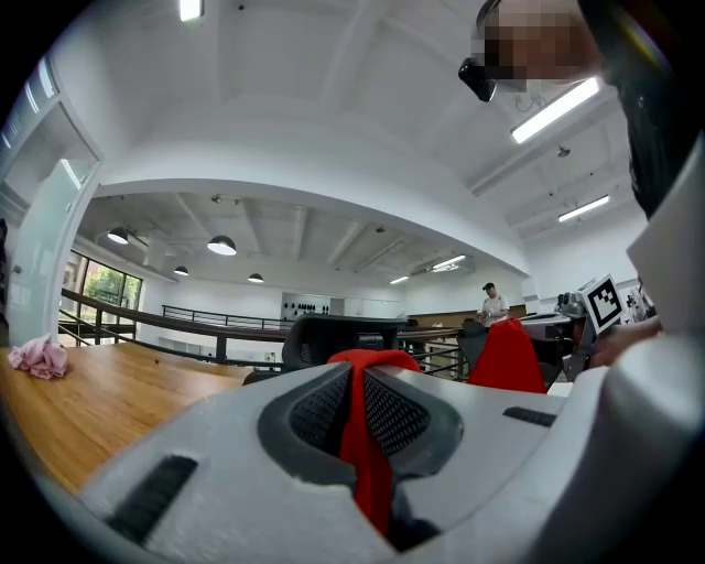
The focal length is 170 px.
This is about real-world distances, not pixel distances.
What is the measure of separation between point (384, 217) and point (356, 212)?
1.050 ft

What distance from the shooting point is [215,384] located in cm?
56.1

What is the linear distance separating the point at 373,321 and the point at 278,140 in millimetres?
2117

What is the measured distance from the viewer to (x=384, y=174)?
181.8cm

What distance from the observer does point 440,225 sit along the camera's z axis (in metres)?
1.961

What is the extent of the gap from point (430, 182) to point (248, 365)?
10.064 feet

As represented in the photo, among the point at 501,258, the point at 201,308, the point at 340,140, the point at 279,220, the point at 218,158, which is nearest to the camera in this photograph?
the point at 218,158

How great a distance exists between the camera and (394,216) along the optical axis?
1.687 m

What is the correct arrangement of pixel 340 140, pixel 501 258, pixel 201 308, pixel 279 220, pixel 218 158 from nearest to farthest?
pixel 218 158
pixel 340 140
pixel 501 258
pixel 279 220
pixel 201 308

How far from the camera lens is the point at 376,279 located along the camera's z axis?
7.576 meters

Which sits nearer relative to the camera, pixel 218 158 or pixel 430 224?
pixel 218 158

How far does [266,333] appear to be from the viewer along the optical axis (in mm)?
1081

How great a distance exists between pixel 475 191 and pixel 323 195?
310.5cm

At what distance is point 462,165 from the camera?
7.713 ft

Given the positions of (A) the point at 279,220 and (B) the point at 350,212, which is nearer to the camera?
(B) the point at 350,212

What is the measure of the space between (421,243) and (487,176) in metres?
2.917

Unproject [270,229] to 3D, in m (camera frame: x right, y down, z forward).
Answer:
(-2.600, -1.637, 4.849)

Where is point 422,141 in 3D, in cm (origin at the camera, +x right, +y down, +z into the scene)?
(112.2, -223.6, 207.4)

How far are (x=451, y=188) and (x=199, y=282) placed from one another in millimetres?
8396

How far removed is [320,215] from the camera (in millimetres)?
4280

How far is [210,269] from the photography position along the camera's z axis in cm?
530.4

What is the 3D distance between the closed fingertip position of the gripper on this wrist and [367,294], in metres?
7.260

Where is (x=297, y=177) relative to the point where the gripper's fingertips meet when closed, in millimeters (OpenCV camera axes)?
(-514, -1019, 1256)

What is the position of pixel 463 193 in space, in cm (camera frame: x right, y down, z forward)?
(203.3, -161.2, 250.4)

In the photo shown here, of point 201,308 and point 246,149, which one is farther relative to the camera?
point 201,308

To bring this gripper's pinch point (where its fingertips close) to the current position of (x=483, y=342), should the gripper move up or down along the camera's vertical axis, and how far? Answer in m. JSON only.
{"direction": "down", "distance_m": 0.656}

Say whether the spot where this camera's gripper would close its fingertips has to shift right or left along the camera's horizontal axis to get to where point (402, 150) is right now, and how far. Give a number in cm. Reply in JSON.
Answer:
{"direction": "right", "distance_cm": 77.7}
